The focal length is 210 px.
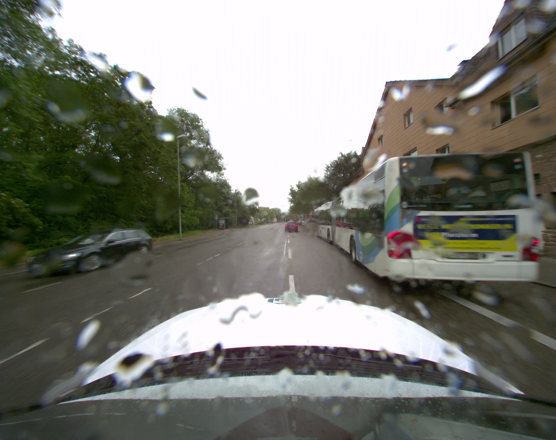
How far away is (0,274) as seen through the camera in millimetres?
6975

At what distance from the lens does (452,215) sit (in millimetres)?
3796

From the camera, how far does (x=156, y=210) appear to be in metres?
24.2

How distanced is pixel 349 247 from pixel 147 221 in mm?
25129

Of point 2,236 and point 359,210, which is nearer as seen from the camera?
point 359,210

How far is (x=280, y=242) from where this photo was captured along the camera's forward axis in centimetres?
1410

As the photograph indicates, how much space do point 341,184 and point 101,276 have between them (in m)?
26.2

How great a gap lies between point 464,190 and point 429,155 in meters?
0.88

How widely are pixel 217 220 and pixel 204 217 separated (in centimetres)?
1606

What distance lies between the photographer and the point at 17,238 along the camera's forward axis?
13.4 meters

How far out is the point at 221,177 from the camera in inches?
1717

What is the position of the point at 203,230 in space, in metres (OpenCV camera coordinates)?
(-13.61, 2.06, 35.88)

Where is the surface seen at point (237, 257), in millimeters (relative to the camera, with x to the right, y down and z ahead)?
(-1765, 1525, 8312)

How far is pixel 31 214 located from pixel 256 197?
62127 mm

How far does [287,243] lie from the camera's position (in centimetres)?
1384

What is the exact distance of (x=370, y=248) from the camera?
500 cm

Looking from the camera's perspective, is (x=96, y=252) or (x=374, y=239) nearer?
(x=374, y=239)

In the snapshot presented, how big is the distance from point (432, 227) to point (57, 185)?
60.1 ft

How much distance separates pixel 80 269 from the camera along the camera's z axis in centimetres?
738

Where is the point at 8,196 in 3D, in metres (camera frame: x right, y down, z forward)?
(-13.38, -1.10, 10.19)

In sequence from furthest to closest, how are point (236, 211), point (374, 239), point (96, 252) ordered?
1. point (236, 211)
2. point (96, 252)
3. point (374, 239)

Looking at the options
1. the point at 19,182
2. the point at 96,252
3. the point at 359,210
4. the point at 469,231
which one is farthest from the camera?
the point at 19,182

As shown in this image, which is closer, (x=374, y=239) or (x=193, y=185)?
(x=374, y=239)
